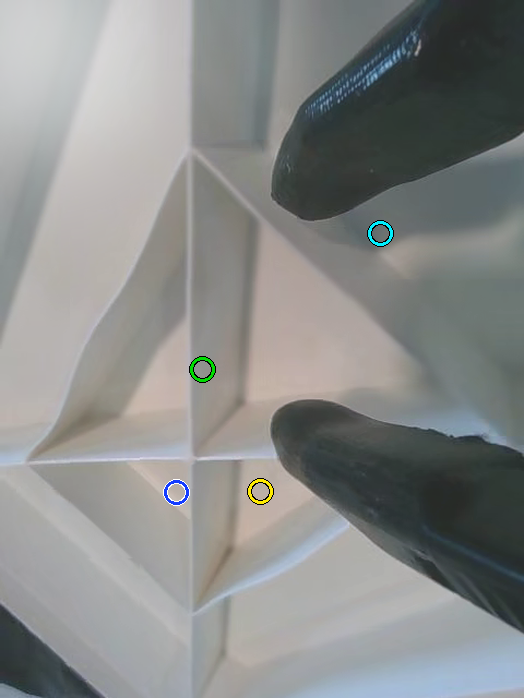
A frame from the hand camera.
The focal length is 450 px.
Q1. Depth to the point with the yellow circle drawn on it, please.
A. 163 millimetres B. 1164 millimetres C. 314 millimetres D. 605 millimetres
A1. A. 163 millimetres

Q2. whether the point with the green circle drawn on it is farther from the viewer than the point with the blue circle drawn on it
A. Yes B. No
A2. B. No

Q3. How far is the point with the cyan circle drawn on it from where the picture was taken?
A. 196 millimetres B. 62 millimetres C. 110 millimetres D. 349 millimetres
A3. C. 110 millimetres

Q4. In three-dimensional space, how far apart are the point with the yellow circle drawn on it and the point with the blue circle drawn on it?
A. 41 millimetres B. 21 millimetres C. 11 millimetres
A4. A. 41 millimetres

